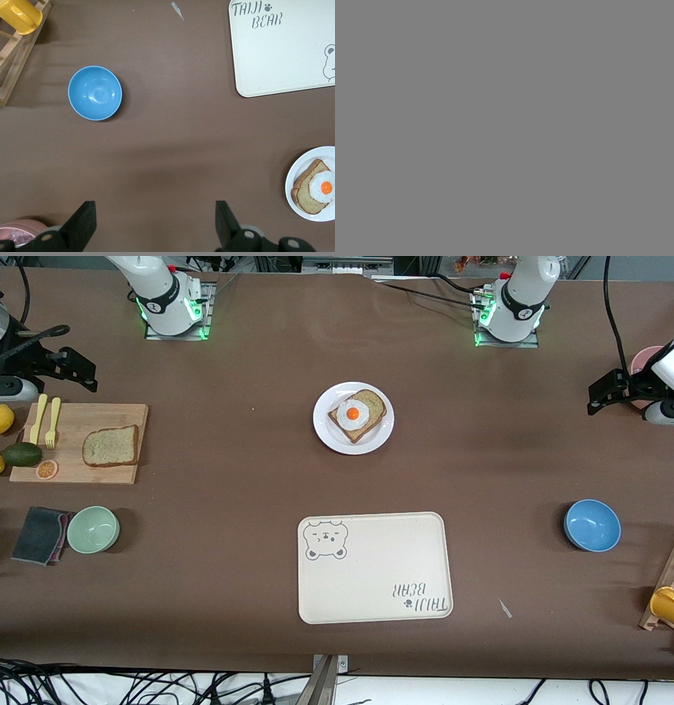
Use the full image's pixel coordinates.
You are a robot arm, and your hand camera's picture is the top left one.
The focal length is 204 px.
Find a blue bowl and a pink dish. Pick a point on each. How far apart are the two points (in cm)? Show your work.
Blue bowl: pixel (95, 93), depth ≈ 55.0 cm
Pink dish: pixel (20, 232), depth ≈ 54.4 cm
Gap across the image ≈ 42.6 cm
Depth gap = 55.0 - 54.4 = 0.6 cm
Total distance = √(gap across the image² + depth gap²) = √(42.6² + 0.6²) = 42.6 cm
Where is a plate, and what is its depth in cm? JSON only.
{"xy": [291, 183], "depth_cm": 57.2}
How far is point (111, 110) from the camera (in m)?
0.54
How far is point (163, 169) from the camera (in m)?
0.58
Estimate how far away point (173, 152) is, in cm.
57.9
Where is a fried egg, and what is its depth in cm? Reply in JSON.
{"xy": [322, 188], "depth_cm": 54.5}
